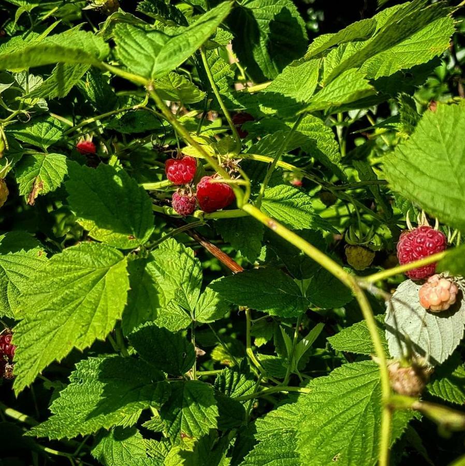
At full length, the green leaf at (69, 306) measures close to 0.057 m.
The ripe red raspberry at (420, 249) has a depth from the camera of 0.303 m.
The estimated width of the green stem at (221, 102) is 0.002 m.
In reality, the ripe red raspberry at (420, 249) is 0.019 m wide.
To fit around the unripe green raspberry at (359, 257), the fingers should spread 0.011 m.
